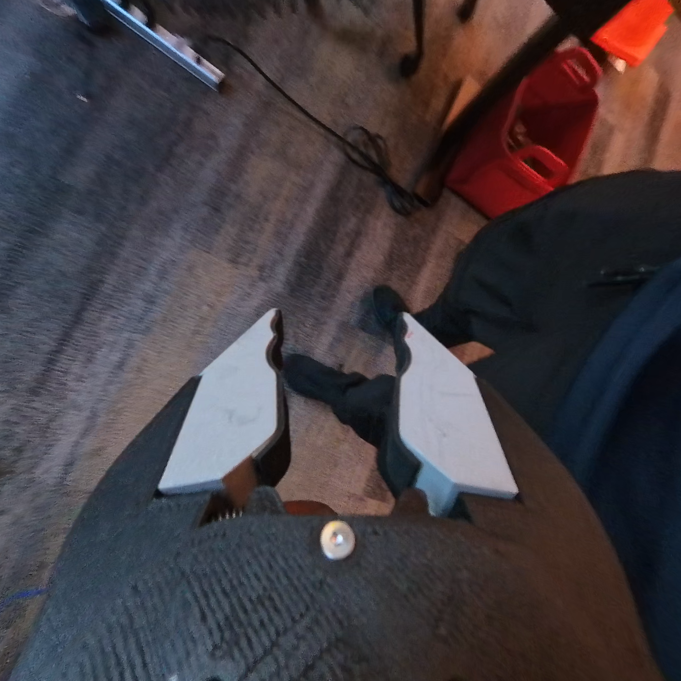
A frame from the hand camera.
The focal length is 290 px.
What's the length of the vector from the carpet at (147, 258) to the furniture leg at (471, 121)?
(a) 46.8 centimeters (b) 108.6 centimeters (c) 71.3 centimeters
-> b
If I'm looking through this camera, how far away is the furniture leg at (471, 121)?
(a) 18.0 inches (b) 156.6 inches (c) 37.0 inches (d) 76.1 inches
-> c
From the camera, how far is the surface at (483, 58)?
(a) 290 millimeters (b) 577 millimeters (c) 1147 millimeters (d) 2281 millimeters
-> c
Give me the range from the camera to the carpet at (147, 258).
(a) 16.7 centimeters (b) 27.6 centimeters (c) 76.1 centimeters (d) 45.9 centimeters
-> c
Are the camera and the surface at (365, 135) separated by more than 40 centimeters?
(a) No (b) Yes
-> b
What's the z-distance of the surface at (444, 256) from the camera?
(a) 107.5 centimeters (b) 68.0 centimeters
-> a
